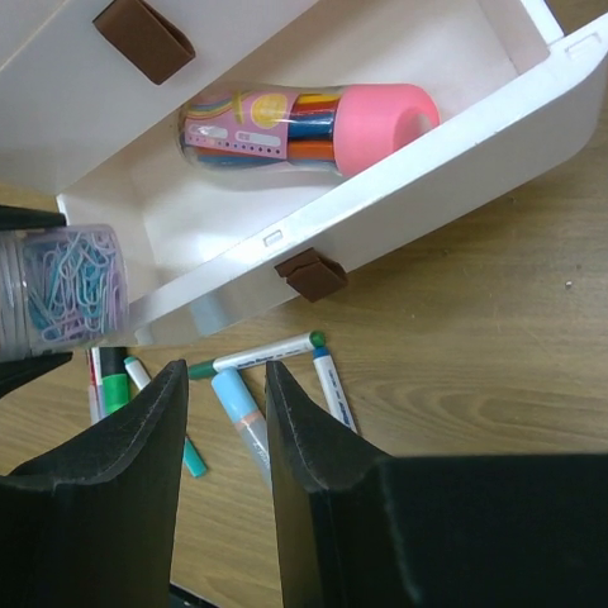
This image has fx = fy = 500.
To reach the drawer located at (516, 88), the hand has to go right.
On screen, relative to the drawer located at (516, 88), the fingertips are lower.
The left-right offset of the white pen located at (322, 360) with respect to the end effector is 2.4 inches right.
